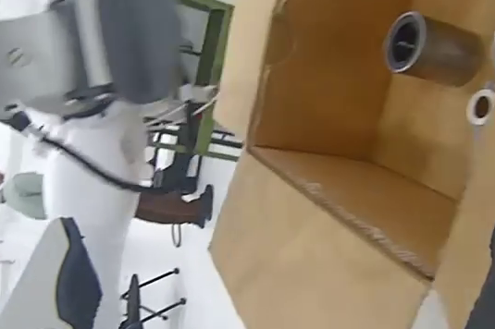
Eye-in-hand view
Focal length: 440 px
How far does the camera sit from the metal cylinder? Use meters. 0.363
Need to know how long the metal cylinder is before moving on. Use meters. 0.090
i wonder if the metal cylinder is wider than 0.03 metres yes
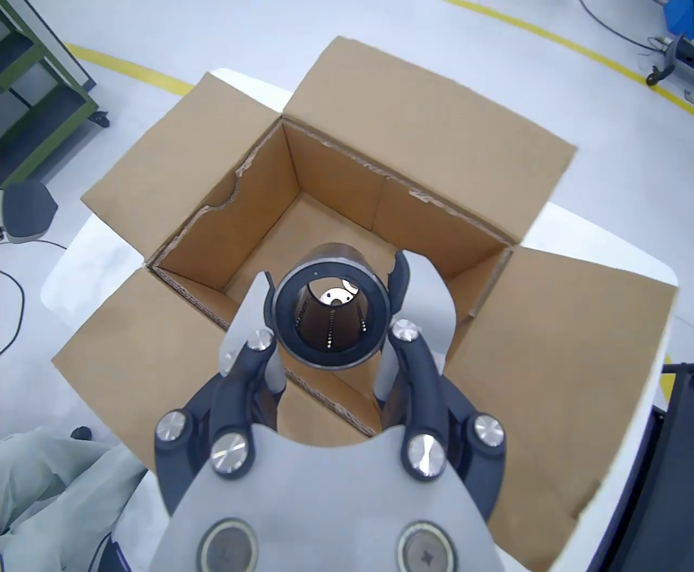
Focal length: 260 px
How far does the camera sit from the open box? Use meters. 0.276
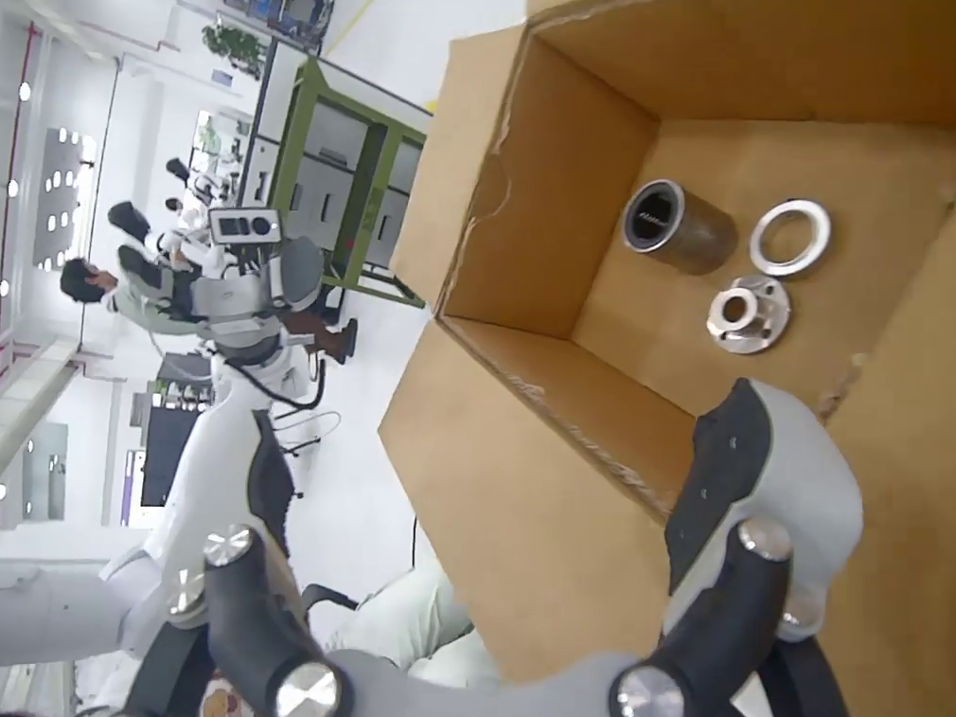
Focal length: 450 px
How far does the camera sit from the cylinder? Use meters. 0.301
